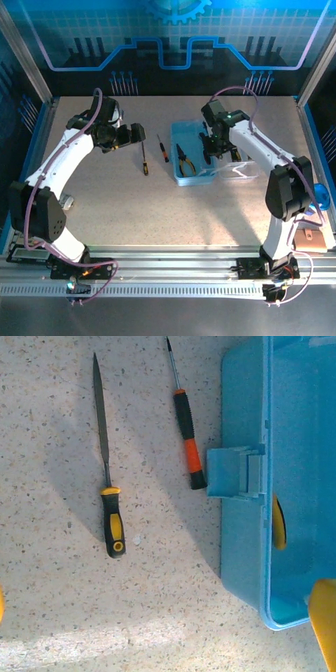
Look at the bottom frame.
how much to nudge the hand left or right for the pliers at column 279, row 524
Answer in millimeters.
136 mm right.

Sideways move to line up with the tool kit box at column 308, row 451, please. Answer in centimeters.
18.1 cm right.

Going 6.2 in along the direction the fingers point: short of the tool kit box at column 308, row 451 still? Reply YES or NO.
YES.

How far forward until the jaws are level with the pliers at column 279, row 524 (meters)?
0.212 m.

